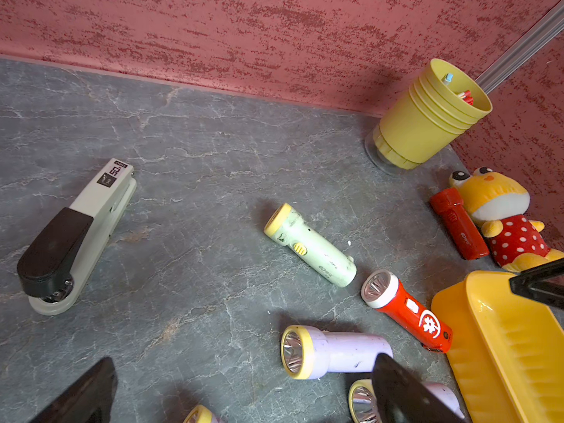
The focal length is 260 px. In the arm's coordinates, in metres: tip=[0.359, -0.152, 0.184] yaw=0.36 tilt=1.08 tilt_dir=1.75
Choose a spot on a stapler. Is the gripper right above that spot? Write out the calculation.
Stapler: pixel (58, 260)
Where the gripper would land: (181, 388)
Offset right in the image: about -0.108 m
Offset up in the image: about 0.072 m
Image right, in the arm's axes = (cos(yaw), sin(yaw)) = (cos(0.36), sin(0.36)) = (0.936, 0.352)
Image up, in the arm's axes = (-sin(yaw), cos(yaw)) = (-0.352, 0.936)
Move = offset right * image right + offset up * image up = -0.108 * (0.936, 0.352) + 0.072 * (-0.352, 0.936) = (-0.126, 0.029) m
New position = tip + move = (0.359, -0.152) + (-0.126, 0.029) = (0.233, -0.123) m
Distance to move = sqrt((-0.126)^2 + 0.029^2) = 0.129 m
Lined up (within 0.02 m)? 0.129 >= 0.02, so no
